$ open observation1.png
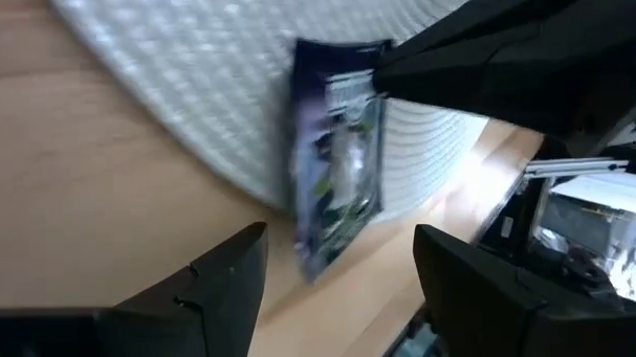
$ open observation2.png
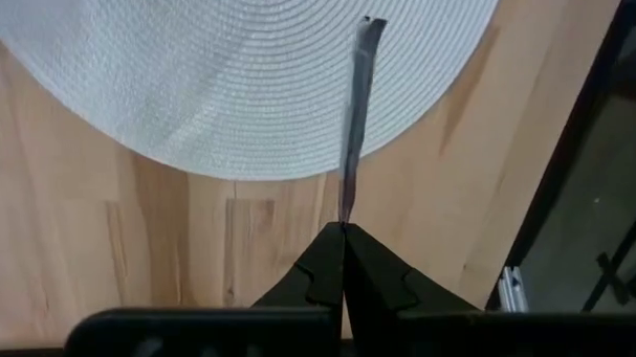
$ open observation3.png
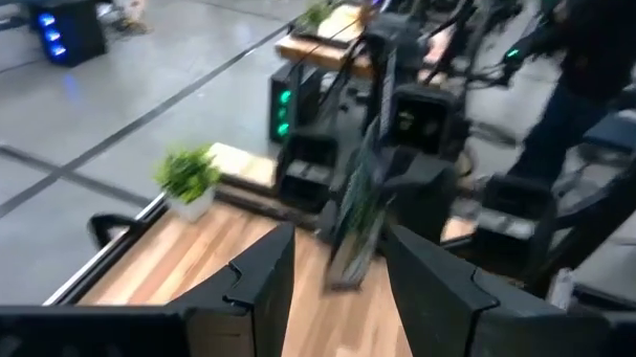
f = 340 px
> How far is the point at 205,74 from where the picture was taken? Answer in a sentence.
As far as I can tell, the point at 205,74 is 125 in from the camera.
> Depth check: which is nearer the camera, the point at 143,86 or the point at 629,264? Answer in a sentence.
In the depth comparison of the point at 143,86 and the point at 629,264, the closer one is the point at 629,264.
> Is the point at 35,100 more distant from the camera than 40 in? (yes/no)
Yes.
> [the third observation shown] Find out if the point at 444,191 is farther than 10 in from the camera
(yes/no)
No.
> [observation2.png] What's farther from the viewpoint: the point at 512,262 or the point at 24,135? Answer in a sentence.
Of the point at 512,262 and the point at 24,135, the camera is farther from the point at 512,262.
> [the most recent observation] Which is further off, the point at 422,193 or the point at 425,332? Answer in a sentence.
Looking at the point at 422,193 and the point at 425,332, the one further back is the point at 422,193.
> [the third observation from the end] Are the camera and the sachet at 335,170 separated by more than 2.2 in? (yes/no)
Yes.
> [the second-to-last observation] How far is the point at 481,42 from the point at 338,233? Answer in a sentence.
The distance separating the point at 481,42 and the point at 338,233 is roughly 10 in.
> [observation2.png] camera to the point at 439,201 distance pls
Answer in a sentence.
The range from the camera to the point at 439,201 is 13 in.
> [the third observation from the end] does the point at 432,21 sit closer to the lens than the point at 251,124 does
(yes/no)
No.
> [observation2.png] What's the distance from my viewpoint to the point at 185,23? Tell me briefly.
The point at 185,23 sits 9 in from the camera.
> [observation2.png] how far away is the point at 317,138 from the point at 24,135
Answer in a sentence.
The point at 317,138 lies at a distance from the point at 24,135 of about 9 in.
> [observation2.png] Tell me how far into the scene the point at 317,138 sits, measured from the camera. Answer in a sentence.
From where the picture was taken, the point at 317,138 is about 11 in away.
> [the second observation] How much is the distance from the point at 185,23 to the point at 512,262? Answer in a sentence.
Measured in 3D, the distance from the point at 185,23 to the point at 512,262 is 16 in.
